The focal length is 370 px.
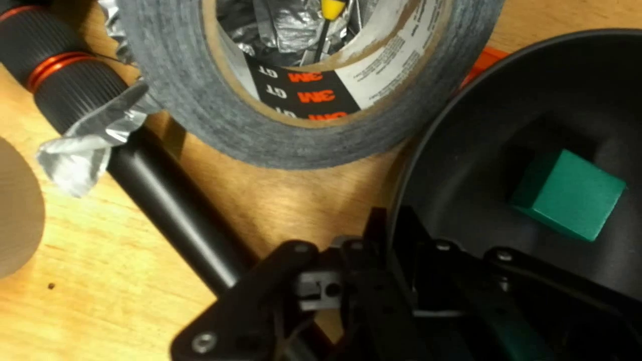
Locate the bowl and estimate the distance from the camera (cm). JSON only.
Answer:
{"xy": [466, 165], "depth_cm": 19.1}

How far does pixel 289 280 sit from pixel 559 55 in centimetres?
13.1

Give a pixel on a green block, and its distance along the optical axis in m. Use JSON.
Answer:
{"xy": [577, 195], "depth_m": 0.165}

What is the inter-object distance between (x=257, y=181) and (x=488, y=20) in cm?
13.6

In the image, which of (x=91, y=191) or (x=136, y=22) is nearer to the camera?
(x=136, y=22)

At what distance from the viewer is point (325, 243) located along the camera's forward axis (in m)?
0.21

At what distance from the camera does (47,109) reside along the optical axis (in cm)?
15.9

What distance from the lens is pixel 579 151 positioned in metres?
0.18

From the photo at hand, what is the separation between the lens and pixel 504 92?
6.34 inches

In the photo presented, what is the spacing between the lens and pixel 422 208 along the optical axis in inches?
7.52

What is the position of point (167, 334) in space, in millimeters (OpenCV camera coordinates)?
(-94, 93, 224)

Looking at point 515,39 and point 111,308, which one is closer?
point 515,39

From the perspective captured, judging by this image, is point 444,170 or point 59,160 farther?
point 444,170

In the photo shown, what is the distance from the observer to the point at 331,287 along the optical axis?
0.12 metres

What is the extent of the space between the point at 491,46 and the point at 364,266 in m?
0.15

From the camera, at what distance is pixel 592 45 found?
0.444 feet

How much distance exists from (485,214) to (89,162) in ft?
0.62

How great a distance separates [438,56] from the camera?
0.14 meters

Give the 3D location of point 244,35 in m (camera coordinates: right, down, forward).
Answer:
(-0.036, -0.068, 0.170)
